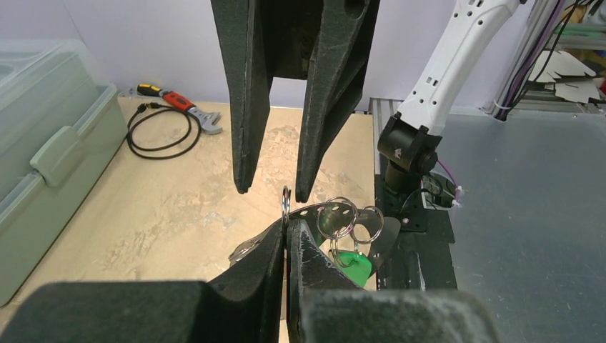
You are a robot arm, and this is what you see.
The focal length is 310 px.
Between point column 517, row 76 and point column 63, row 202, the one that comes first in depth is point column 63, row 202.
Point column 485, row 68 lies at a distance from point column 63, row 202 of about 34.1 inches.
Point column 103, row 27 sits 29.3 inches from the camera.
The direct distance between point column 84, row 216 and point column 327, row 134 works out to 22.2 inches.
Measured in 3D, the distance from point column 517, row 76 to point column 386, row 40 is 11.4 inches.
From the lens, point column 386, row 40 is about 26.5 inches away.
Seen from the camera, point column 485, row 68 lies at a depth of 26.8 inches.
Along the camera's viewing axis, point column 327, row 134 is 5.7 inches out.
